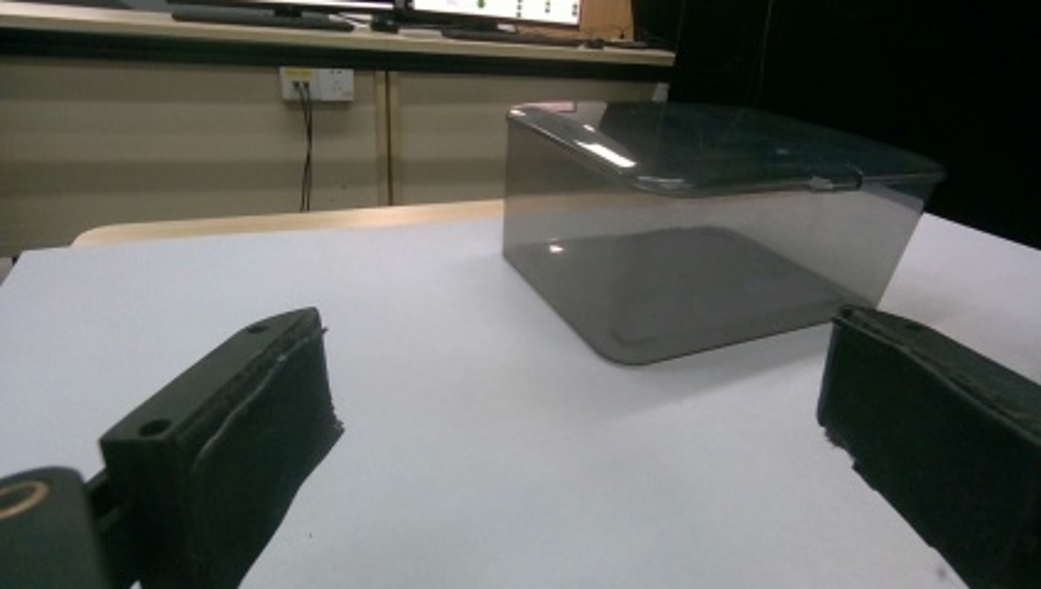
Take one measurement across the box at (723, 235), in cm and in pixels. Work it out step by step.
Actual span ≈ 25.6 cm
Edges: (505, 228), (910, 242)
Span in pixels = √((910 − 505)² + (242 − 228)²) = 405 px
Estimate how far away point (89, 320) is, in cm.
27.6
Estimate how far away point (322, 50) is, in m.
1.00
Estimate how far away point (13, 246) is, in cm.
119.1
